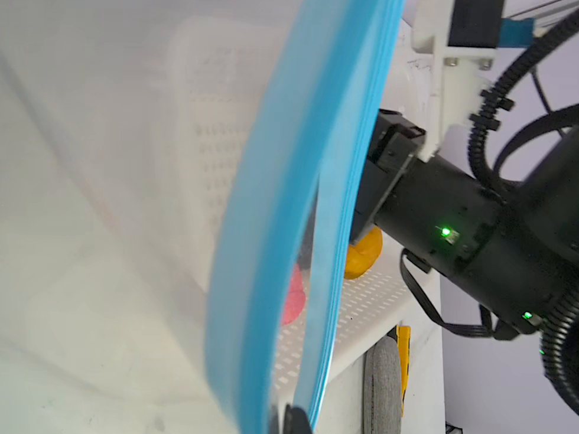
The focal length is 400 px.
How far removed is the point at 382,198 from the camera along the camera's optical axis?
0.724 ft

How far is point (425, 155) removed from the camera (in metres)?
0.236

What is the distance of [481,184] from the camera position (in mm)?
236

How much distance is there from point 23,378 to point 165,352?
0.341 ft

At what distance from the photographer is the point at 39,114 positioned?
273mm

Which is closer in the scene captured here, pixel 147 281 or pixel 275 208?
pixel 275 208

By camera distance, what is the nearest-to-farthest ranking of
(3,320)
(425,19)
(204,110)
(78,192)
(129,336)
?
(425,19) < (3,320) < (78,192) < (129,336) < (204,110)

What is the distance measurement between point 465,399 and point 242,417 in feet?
2.836

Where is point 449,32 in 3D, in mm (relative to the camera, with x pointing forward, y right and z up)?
(216, 87, 94)

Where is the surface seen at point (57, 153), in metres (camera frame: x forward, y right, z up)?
(0.281, -0.167, 0.043)

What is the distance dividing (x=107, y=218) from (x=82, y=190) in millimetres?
27

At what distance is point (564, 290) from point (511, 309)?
0.088 ft

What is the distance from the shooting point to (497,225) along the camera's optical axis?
0.220 metres

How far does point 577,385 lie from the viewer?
0.203 meters

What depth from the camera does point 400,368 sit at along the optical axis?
0.568m

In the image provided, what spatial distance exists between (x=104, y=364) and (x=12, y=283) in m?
0.086

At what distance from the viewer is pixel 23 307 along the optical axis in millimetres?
262

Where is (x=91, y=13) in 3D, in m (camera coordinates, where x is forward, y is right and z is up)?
(0.303, -0.154, 0.148)

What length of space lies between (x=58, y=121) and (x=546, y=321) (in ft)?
1.081

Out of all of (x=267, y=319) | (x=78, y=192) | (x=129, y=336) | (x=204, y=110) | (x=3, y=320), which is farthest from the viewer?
(x=204, y=110)

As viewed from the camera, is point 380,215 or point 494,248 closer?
point 494,248

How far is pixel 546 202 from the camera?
0.195m

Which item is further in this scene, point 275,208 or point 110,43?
point 110,43
